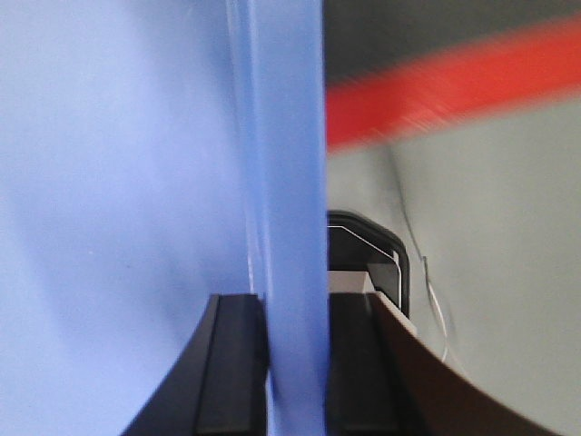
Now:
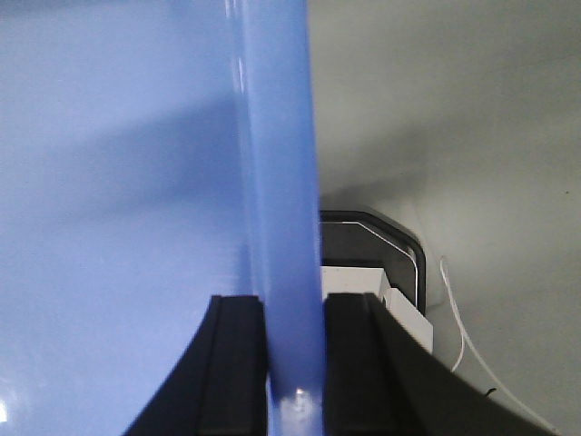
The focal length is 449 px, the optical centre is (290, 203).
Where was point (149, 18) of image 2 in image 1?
out of view
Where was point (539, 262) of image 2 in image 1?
[519, 266]
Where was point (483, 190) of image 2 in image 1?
[468, 192]
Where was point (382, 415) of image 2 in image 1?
on the gripper
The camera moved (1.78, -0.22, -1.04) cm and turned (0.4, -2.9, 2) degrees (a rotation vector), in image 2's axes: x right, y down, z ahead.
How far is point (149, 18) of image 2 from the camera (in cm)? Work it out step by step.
Match in image 1: out of view, so can't triangulate
Estimated depth ~ 14.9 cm
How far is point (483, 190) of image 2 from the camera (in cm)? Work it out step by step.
Match in image 1: (468, 192)
Lens distortion: small
Corrected for the turn = (468, 192) rotated by (-0.4, 2.9, -2) degrees = (494, 188)
Shift in x = 494 - 483 = 11 px
Pixels from centre = 494 - 290 = 204 px
Depth = (focal length * move right - pixels from centre * move ahead) / shift = (449 * 1.78 - 204 * (-1.04)) / 11 = (799.22 - (-212.16)) / 11 = 1011.38 / 11 = 91.9 cm
